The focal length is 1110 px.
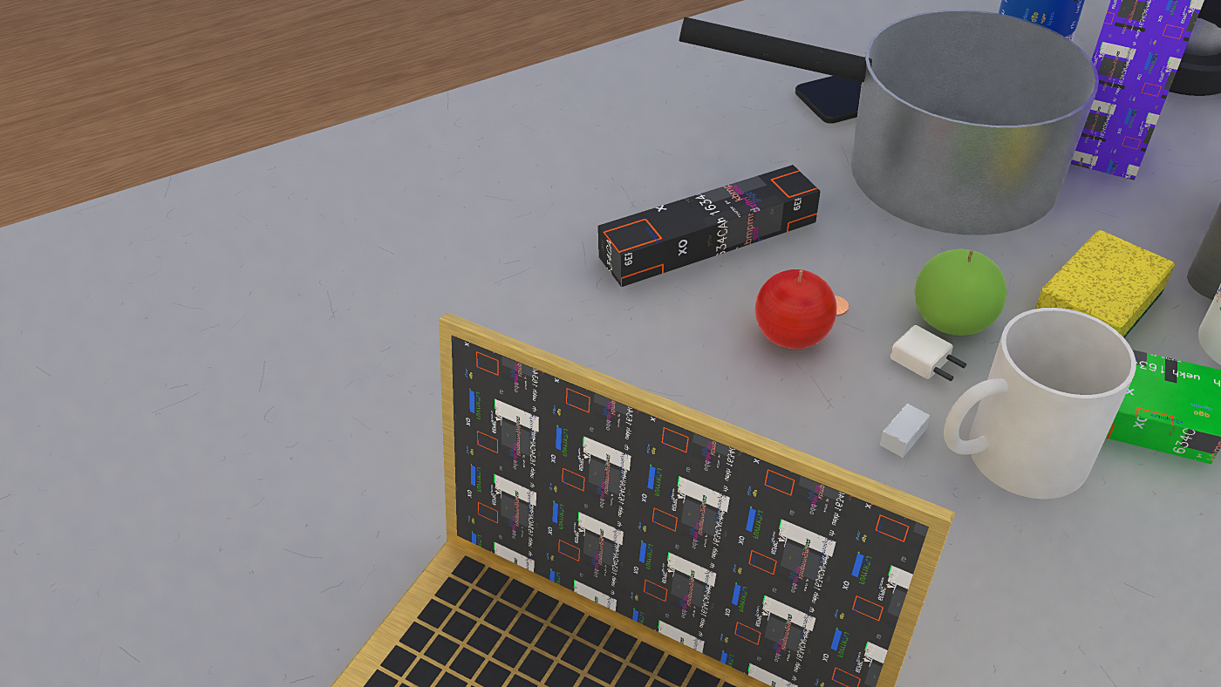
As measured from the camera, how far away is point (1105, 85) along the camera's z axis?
1004 mm

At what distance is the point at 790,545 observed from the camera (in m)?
0.594

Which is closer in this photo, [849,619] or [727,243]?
[849,619]

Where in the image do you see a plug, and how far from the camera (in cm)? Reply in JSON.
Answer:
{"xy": [924, 353], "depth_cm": 86.2}

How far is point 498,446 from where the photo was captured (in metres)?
0.673

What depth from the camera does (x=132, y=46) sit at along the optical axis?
2.784 m

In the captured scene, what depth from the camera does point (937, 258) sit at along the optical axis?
882 mm

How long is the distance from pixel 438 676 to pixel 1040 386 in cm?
42.3

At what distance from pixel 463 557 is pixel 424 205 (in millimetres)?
409

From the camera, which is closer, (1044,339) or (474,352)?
(474,352)

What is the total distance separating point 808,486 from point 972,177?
1.595ft

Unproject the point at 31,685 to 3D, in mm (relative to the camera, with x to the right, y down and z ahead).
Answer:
(-359, 213, 690)

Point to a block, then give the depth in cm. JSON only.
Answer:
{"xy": [904, 430], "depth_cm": 80.8}

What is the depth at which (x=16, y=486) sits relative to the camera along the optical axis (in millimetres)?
803

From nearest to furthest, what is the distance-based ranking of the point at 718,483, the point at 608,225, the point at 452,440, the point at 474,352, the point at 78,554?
1. the point at 718,483
2. the point at 474,352
3. the point at 452,440
4. the point at 78,554
5. the point at 608,225

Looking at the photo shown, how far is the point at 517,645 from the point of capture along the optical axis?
691 millimetres

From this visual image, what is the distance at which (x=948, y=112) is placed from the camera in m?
1.124

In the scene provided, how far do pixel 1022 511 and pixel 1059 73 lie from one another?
46.5 cm

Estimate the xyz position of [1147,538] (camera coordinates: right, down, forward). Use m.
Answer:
(0.366, 0.133, 0.758)
